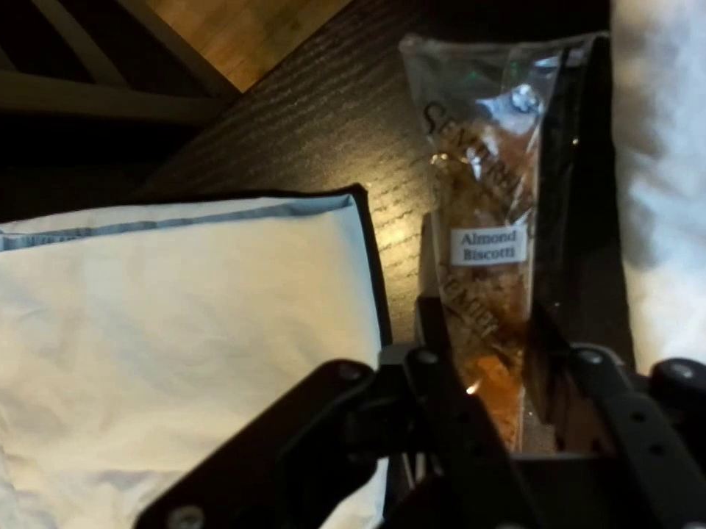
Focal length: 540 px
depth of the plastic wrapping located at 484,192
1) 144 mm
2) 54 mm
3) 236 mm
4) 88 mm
1
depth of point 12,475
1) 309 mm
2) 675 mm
1
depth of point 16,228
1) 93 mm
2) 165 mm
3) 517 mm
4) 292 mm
4
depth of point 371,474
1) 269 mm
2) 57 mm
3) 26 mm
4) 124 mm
4
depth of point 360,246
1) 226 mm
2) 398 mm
1
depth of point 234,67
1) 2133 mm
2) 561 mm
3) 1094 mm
3
